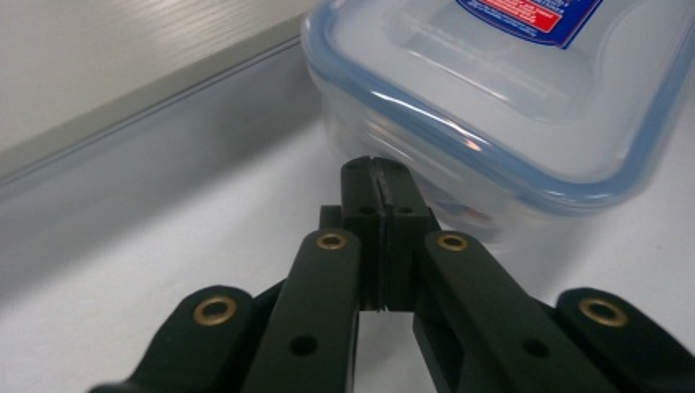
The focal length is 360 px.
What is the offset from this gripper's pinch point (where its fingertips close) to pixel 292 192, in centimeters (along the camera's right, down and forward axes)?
(-3.0, -0.4, 1.7)

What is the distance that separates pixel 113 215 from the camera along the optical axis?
0.401 feet

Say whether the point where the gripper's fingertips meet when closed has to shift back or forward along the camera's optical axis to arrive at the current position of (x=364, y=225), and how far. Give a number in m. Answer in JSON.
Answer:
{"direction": "back", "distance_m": 0.028}

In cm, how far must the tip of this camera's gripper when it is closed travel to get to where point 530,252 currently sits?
5.6

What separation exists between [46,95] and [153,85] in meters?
0.037

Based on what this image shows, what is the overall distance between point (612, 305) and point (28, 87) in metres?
0.186

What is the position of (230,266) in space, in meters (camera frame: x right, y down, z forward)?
(-0.038, 0.023, 0.116)

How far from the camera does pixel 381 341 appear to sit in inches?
4.19

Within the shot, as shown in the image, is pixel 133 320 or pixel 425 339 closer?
pixel 425 339

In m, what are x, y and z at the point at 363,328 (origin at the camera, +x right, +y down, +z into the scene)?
(0.005, 0.040, 0.108)

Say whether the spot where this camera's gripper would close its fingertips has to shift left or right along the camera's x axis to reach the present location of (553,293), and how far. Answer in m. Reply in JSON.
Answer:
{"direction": "right", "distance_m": 0.057}

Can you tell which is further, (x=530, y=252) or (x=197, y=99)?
(x=197, y=99)

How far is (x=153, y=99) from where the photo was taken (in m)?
0.135

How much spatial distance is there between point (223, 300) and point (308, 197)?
0.220 feet

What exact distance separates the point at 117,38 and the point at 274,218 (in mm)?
100

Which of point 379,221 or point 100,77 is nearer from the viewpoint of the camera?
point 379,221

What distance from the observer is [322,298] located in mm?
62

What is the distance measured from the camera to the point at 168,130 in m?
0.139

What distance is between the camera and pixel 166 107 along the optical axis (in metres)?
0.143

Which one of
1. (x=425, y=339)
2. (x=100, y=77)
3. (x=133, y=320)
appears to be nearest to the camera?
(x=425, y=339)

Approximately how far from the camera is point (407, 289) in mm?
85

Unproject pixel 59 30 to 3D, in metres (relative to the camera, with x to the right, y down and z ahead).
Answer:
(-0.117, -0.068, 0.143)

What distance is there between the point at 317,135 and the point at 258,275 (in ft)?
0.192

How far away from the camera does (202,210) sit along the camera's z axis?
12.4 centimetres

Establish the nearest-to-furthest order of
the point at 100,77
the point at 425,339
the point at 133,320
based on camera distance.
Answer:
the point at 425,339 → the point at 133,320 → the point at 100,77

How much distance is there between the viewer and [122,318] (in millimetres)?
107

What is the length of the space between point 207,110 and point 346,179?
0.078 meters
